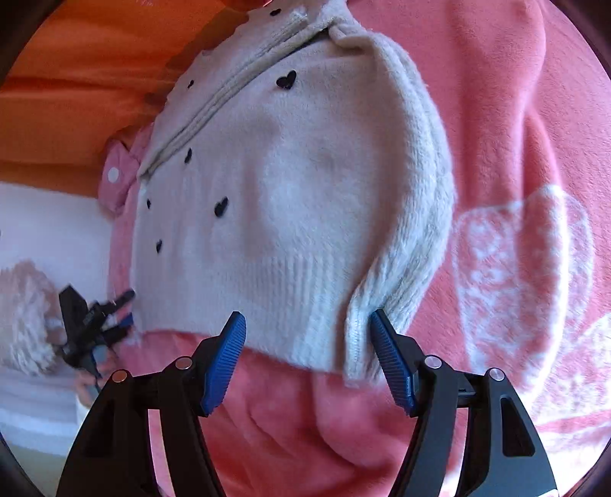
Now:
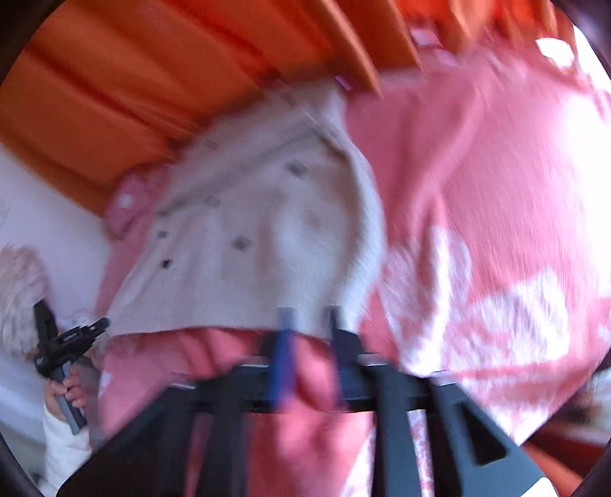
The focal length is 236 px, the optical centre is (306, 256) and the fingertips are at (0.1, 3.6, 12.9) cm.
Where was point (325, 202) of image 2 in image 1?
[341, 125]
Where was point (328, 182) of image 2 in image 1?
[342, 93]
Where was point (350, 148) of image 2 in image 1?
[370, 34]
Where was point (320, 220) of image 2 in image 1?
[336, 157]
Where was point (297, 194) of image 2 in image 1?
[294, 119]
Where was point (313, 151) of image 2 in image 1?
[312, 55]
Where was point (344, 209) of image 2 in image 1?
[374, 133]
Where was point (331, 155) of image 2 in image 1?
[340, 54]
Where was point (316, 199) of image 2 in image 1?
[325, 123]
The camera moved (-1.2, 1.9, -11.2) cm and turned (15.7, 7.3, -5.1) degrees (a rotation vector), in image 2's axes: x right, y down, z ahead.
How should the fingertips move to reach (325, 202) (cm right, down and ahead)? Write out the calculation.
In image 1: (341, 125)
Lens distortion: too large to triangulate
Depth by eye ≈ 24.4 cm
Right of the camera ≈ 2.0 cm
Down from the camera ≈ -5.8 cm
From the fingertips = (right, down, depth) - fingertips = (2.0, -5.8, 24.4) - (0.1, 3.6, 12.9) = (1.9, -9.4, 11.5) cm
If I closed now, would that point be between the fingertips? no
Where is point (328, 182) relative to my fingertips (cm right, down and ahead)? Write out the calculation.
In image 1: (342, 93)
Lens distortion: too large to triangulate
Depth by eye ≈ 25.3 cm
Right of the camera ≈ 2.5 cm
Down from the camera ≈ -8.2 cm
From the fingertips = (right, down, depth) - fingertips = (2.5, -8.2, 25.3) - (0.1, 3.6, 12.9) = (2.4, -11.8, 12.4) cm
If I closed now, would that point be between the fingertips? no
